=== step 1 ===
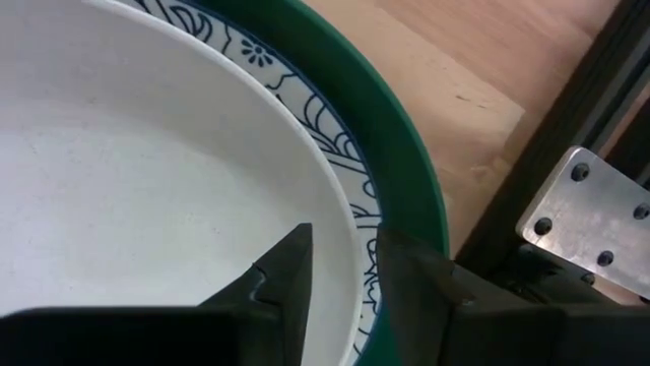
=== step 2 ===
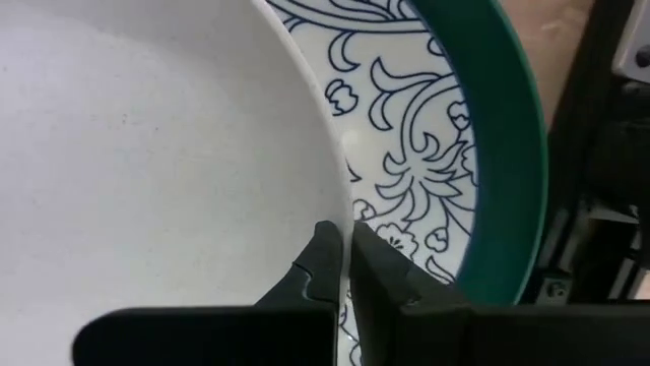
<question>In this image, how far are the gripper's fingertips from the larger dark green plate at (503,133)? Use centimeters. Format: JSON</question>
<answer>{"estimate_cm": 8}</answer>
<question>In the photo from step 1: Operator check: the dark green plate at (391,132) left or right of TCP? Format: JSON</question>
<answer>{"estimate": "right"}</answer>
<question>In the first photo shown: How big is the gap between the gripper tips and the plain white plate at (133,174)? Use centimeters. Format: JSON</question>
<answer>{"estimate_cm": 9}</answer>
